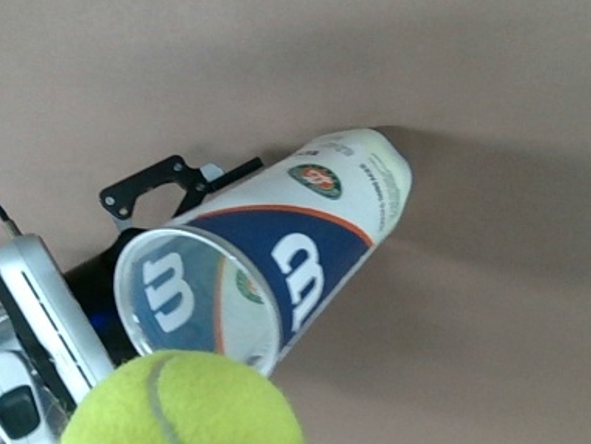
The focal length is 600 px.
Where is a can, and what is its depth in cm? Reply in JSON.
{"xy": [225, 289], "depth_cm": 32.0}
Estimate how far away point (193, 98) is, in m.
0.449
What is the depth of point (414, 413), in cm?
45.3
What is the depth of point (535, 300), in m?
0.376
